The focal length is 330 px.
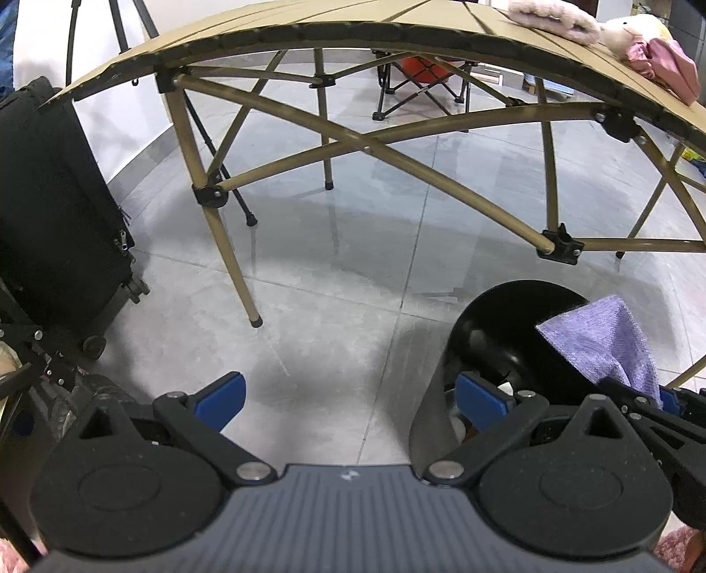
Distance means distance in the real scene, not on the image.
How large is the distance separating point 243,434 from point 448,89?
57.10 inches

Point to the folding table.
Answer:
[309,45]

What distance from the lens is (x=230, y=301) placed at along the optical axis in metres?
0.638

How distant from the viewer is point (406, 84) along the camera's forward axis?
1.303 metres

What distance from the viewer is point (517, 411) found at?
0.083 metres

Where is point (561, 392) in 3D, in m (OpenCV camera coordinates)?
(0.272, 0.126, 0.351)

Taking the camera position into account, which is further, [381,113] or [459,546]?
[381,113]

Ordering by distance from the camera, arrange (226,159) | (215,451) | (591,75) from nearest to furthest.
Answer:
(215,451) → (591,75) → (226,159)

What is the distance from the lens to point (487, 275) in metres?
0.655

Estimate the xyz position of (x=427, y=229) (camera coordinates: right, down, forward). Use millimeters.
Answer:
(175, -152, 737)

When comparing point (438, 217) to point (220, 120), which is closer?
point (438, 217)

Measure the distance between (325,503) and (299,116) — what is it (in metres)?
0.271

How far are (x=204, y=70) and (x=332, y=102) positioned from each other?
3.563ft

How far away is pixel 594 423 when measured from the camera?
73mm

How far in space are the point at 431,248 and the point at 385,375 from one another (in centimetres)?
30.7

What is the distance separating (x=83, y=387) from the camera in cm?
32.7

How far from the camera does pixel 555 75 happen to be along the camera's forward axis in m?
0.122

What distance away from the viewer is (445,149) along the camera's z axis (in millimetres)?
952
